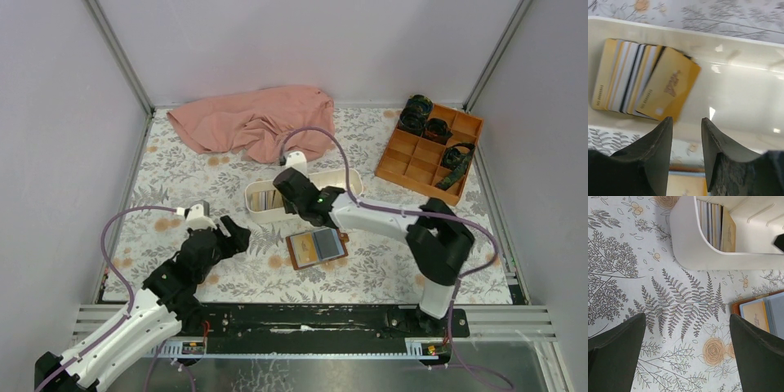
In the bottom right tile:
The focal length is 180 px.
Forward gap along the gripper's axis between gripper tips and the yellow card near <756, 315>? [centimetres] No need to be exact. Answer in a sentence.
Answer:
Measured along the approach axis, the fingertips are short of the yellow card near <756, 315> by 8cm.
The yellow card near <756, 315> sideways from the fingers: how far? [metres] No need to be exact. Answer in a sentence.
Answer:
The side-to-side move that centers the gripper on the yellow card near <756, 315> is 0.11m to the right.
